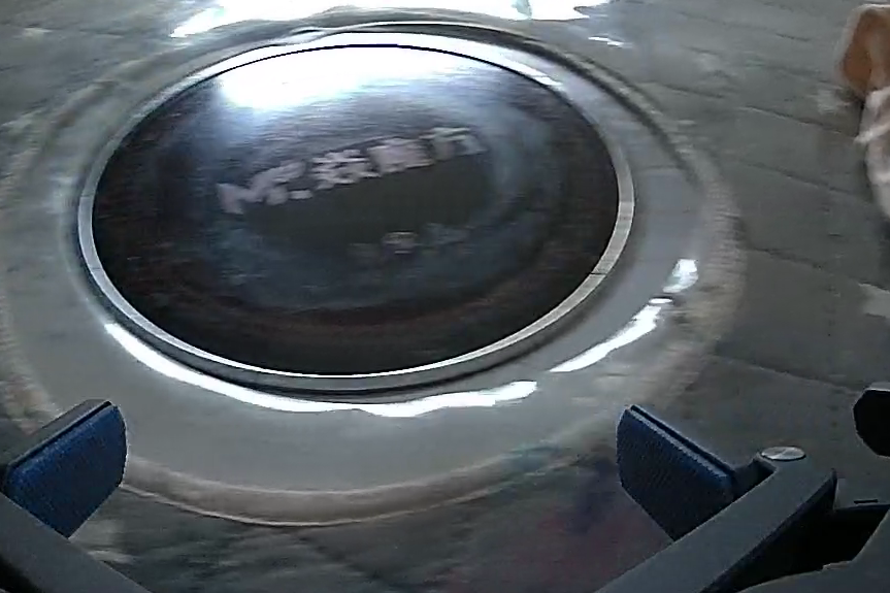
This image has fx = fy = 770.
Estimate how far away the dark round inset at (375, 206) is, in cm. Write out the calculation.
Physical size ≈ 22.7 cm
Edge pixels: (87, 247), (624, 171)
Size in the image = √((624 − 87)² + (247 − 171)²) = 542 px
Distance from the camera = focal length × physical size / size in the image = 770 × 22.7 / 542 = 32.2 cm
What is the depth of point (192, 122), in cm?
36.0
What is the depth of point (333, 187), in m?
0.316
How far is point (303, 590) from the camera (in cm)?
18.2
